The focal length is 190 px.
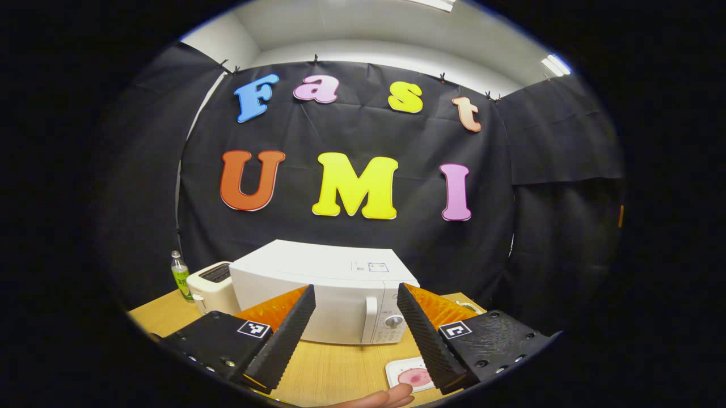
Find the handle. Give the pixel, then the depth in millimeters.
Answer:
(370, 318), 298 millimeters

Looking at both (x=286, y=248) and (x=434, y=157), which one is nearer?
(x=286, y=248)

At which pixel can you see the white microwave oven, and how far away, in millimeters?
(334,295), 299 millimeters

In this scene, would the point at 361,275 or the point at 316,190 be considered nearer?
the point at 361,275

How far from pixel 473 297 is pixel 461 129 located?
1.024 m

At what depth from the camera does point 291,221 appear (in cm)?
67.5

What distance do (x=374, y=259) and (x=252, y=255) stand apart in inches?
12.47

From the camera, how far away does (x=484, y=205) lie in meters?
0.741

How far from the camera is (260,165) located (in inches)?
26.06

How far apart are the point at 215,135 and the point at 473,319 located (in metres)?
1.053

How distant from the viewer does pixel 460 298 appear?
1.852 ft

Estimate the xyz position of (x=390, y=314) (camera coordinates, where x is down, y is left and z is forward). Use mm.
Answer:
(248, -60, 303)

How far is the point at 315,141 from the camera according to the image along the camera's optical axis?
2.311ft

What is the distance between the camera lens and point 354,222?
710 millimetres

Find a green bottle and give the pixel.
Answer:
(180,276)

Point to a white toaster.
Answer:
[211,285]

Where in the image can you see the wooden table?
[334, 371]

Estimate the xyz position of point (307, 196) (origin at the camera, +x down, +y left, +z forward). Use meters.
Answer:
(-0.046, 0.209, 0.692)

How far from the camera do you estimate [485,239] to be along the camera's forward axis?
730mm

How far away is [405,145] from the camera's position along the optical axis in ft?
2.464

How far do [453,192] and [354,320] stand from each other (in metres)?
0.683

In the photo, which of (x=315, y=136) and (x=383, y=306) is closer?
(x=383, y=306)
